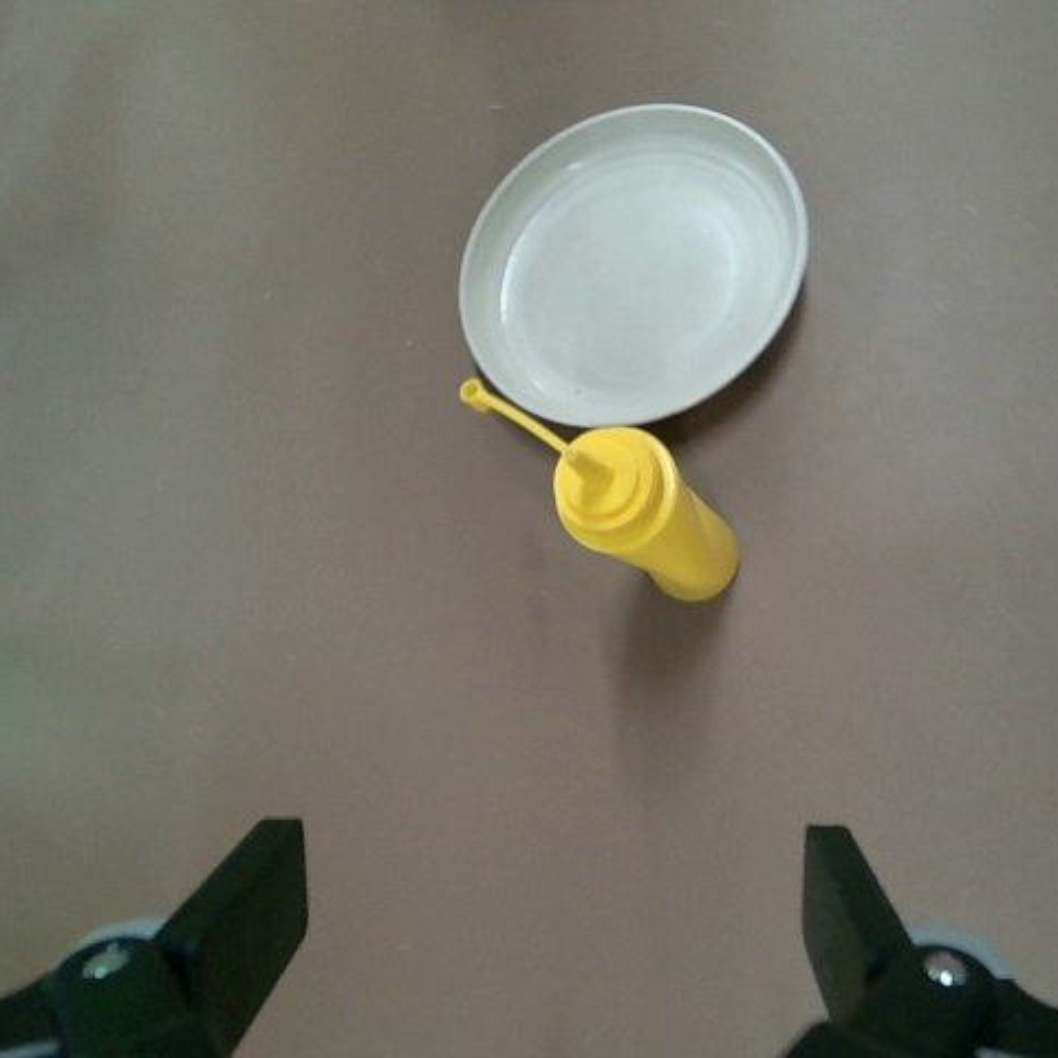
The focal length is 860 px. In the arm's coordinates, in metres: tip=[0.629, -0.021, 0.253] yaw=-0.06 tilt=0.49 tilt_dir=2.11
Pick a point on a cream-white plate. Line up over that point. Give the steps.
Cream-white plate: pixel (635, 263)
Spot straight below the gripper: (750, 802)
Gap right in the image ≈ -0.047 m
Gap up in the image ≈ 0.296 m
Image right, in the arm's axes = (cos(yaw), sin(yaw)) = (cos(-0.06), sin(-0.06)) = (0.998, -0.060)
Image up, in the arm's axes = (-sin(yaw), cos(yaw)) = (0.060, 0.998)
Move = gap right × image right + gap up × image up = -0.047 × (0.998, -0.060) + 0.296 × (0.060, 0.998) = (-0.029, 0.298) m
New position = tip + move = (0.629, -0.021) + (-0.029, 0.298) = (0.600, 0.277) m
Length of the move = √((-0.029)² + 0.298²) = 0.299 m
Lined up before the move (within 0.02 m)? 0.299 ≥ 0.02, so no
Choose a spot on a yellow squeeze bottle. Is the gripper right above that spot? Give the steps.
Yellow squeeze bottle: pixel (624, 501)
Spot straight below the gripper: (750, 802)
Gap right in the image ≈ -0.017 m
Gap up in the image ≈ 0.105 m
Image right, in the arm's axes = (cos(yaw), sin(yaw)) = (cos(-0.06), sin(-0.06)) = (0.998, -0.060)
Image up, in the arm's axes = (-sin(yaw), cos(yaw)) = (0.060, 0.998)
Move = gap right × image right + gap up × image up = -0.017 × (0.998, -0.060) + 0.105 × (0.060, 0.998) = (-0.011, 0.106) m
New position = tip + move = (0.629, -0.021) + (-0.011, 0.106) = (0.618, 0.085) m
Length of the move = √((-0.011)² + 0.106²) = 0.107 m
Lined up (within 0.02 m)? 0.107 ≥ 0.02, so no
